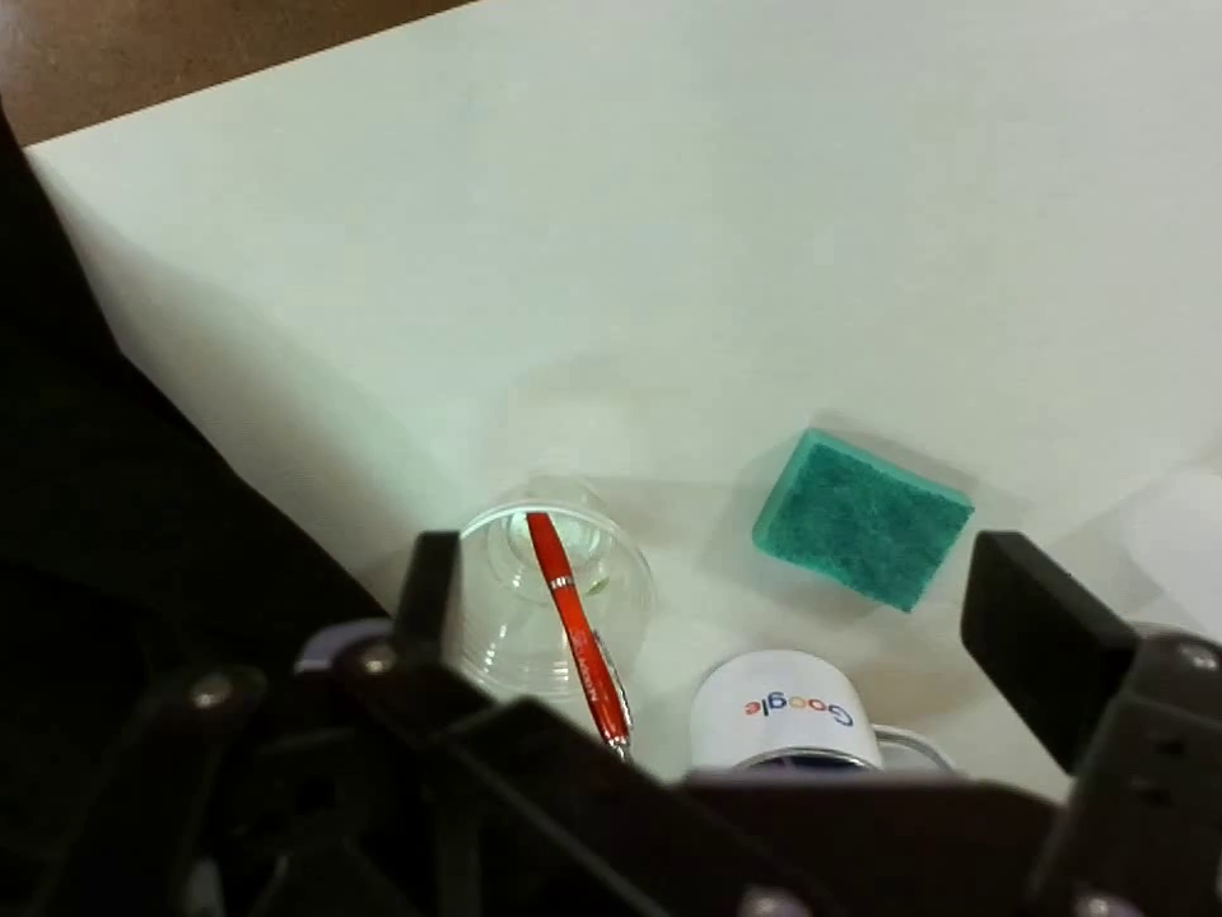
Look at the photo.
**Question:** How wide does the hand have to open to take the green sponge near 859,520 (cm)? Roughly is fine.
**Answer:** About 8 centimeters

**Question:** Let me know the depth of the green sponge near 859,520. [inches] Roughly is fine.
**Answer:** About 17 inches

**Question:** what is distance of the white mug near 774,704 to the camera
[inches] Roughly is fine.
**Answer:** About 17 inches

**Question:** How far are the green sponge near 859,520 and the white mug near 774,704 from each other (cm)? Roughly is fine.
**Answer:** About 9 centimeters

